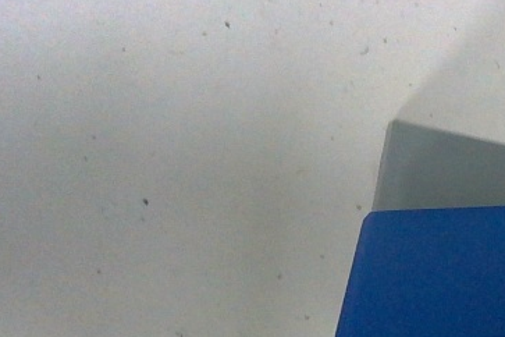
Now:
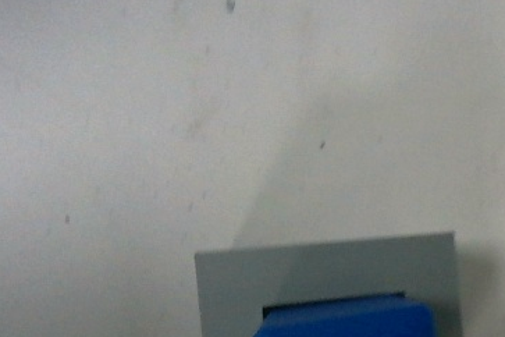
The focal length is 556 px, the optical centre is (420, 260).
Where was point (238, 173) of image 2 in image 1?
[431, 24]
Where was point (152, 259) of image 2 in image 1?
[308, 100]
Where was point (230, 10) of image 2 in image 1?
out of view
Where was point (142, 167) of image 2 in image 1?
out of view
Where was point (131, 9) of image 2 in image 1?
out of view
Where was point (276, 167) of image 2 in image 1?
[476, 30]
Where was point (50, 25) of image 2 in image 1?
out of view
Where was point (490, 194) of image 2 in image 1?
out of view
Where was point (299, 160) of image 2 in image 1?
out of view
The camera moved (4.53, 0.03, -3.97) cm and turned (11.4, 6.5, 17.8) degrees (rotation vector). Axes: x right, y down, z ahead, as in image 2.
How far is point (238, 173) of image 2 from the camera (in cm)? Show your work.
Same point in image 1: (431, 24)
Lens distortion: small
Without the rotation = (431, 24) rotated by (-11.4, -6.5, -17.8) degrees = (317, 159)
Parallax in x = 317 - 238 = 79 px
Pixels from centre = 317 - 420 = -103 px
Depth = (focal length · move right - pixels from centre · move ahead) / parallax = (556 · 4.53 - (-103) · (-3.97)) / 79 = (2518.68 - 408.91) / 79 = 2109.77 / 79 = 26.7 cm
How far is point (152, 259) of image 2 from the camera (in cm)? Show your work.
Same point in image 1: (308, 100)
Lens distortion: small
Without the rotation = (308, 100) rotated by (-11.4, -6.5, -17.8) degrees = (219, 261)
Parallax in x = 219 - 152 = 67 px
Pixels from centre = 219 - 420 = -201 px
Depth = (focal length · move right - pixels from centre · move ahead) / parallax = (556 · 4.53 - (-201) · (-3.97)) / 67 = (2518.68 - 797.97) / 67 = 1720.71 / 67 = 25.7 cm
